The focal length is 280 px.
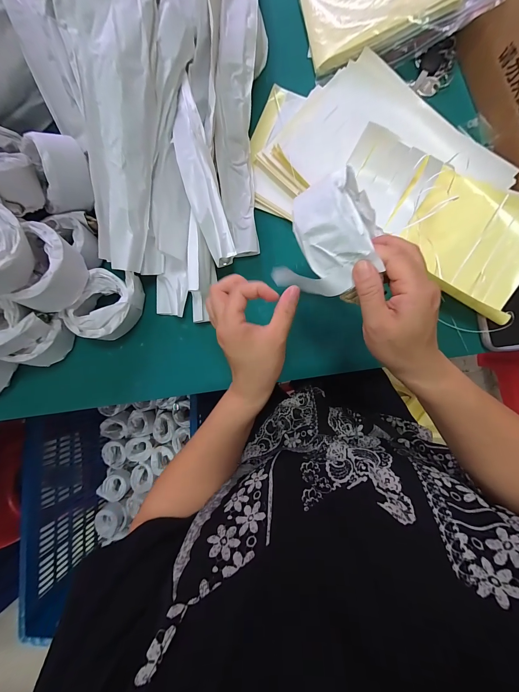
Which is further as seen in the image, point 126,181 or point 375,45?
point 375,45

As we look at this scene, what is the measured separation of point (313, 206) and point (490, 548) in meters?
0.272

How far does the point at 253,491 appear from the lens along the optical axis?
0.252 meters

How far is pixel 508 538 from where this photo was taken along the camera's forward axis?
0.582ft

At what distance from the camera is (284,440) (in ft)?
1.410

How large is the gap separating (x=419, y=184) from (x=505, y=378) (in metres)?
0.923

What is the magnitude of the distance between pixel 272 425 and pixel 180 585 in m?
0.300

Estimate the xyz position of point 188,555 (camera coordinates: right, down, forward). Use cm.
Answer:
(-5.1, 15.0, 20.0)

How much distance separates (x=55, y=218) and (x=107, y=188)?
0.105m

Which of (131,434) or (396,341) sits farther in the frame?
(131,434)

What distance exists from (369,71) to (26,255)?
0.516m

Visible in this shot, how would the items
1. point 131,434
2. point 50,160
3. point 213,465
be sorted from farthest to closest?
point 131,434 → point 50,160 → point 213,465

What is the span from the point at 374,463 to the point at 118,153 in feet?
1.456

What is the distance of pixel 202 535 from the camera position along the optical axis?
21.3cm

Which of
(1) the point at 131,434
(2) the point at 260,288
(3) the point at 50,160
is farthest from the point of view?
(1) the point at 131,434

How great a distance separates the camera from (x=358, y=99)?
399 mm

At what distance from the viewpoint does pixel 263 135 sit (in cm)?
42.0

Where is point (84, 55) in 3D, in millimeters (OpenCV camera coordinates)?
(-208, -346, 331)

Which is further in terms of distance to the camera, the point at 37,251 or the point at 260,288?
the point at 37,251

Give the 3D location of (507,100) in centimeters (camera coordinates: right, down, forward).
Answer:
(32.1, -32.0, 36.2)

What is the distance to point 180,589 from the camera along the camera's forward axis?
6.99 inches

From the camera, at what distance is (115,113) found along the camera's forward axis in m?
0.326

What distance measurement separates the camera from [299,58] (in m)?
0.426
